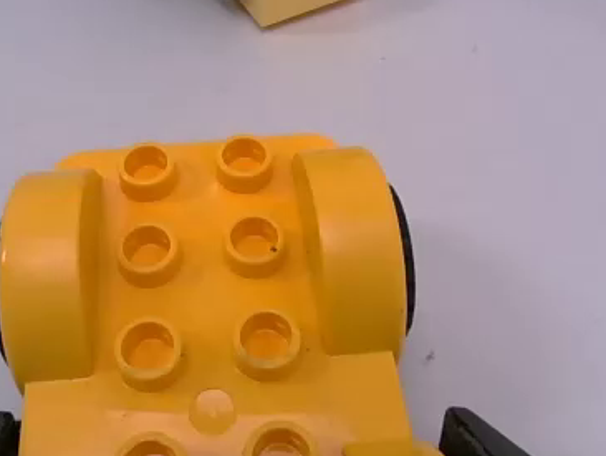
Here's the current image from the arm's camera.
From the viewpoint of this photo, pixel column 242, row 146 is 0.11 m away.
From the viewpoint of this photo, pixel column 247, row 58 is 0.16 m away.
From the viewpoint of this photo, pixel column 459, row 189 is 0.14 m away.
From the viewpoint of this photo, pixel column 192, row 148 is 0.11 m away.
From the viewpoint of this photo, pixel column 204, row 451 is 0.08 m away.
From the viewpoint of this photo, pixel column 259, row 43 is 0.17 m away.
